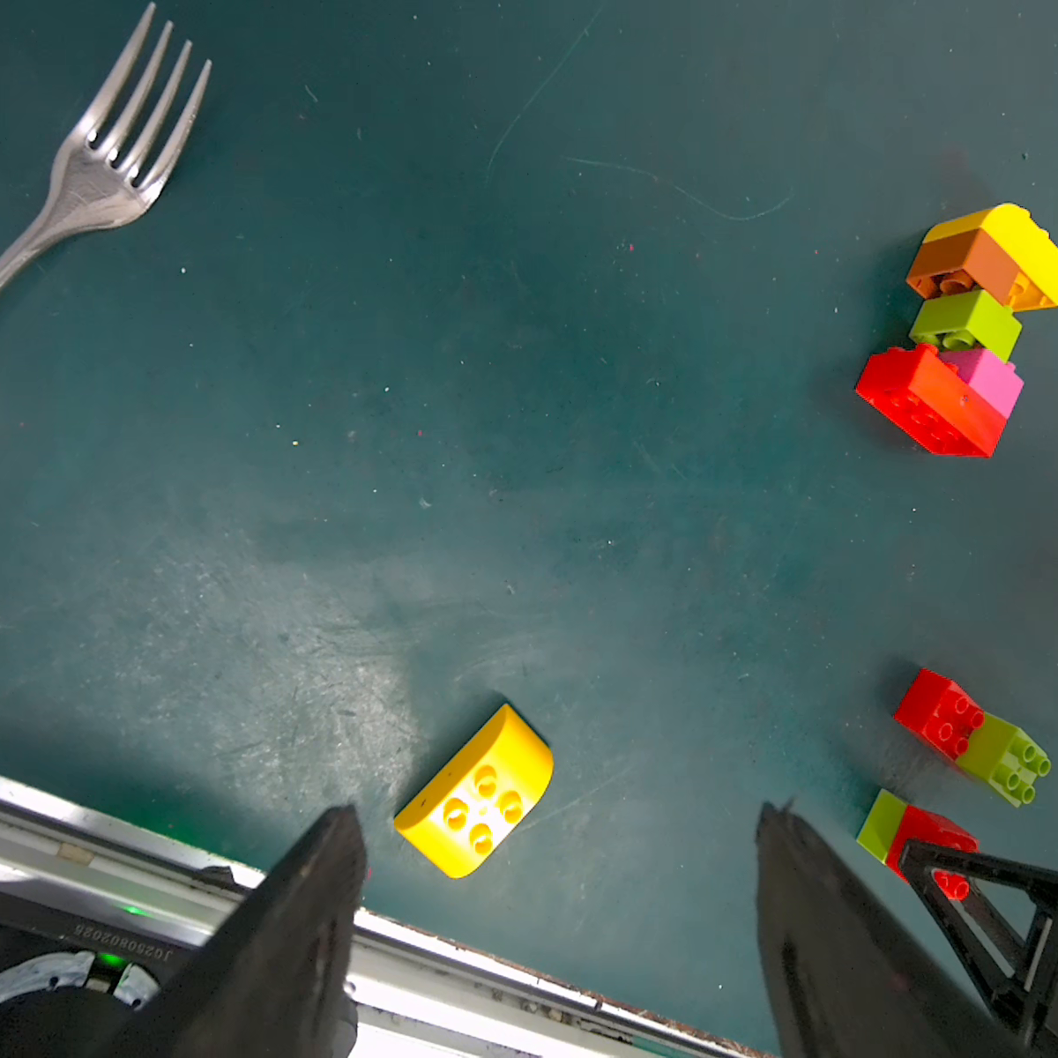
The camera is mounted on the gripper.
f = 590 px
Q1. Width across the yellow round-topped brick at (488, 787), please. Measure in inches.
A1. 1.4in

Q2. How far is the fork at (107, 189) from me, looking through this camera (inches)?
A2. 7.4in

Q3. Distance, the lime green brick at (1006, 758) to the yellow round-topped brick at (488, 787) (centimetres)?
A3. 26.3cm

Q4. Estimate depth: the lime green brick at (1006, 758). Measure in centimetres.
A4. 30.0cm

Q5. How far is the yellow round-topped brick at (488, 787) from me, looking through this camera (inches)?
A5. 9.2in

